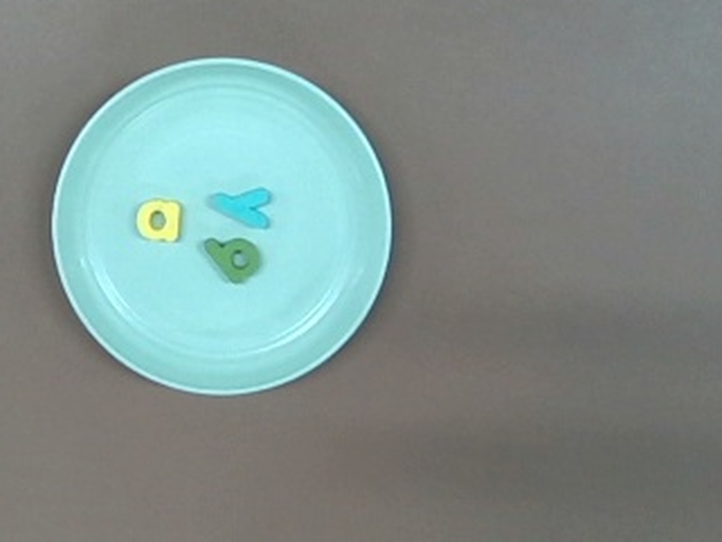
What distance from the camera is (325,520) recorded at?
574 mm

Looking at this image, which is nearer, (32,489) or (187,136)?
(187,136)

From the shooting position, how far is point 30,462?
54.1cm

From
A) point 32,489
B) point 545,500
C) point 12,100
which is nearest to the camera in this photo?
point 12,100

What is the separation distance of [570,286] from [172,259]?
9.73 inches

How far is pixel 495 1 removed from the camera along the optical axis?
528 mm

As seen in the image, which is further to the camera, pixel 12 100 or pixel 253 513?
pixel 253 513

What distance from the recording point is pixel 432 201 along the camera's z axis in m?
0.544

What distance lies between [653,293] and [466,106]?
16.7 cm

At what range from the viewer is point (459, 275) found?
1.822 ft

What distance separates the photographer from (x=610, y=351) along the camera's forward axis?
0.577 m

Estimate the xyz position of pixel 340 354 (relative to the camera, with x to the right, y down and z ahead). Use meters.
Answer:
(-0.014, 0.053, 0.554)

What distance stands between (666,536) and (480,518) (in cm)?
12.7

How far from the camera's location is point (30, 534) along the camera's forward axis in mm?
550

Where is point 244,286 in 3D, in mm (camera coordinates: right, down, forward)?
(-73, 10, 534)

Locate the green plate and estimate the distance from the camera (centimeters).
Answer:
(295, 329), 53.8 centimeters

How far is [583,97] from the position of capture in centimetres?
54.5

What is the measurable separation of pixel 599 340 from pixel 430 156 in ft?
0.526
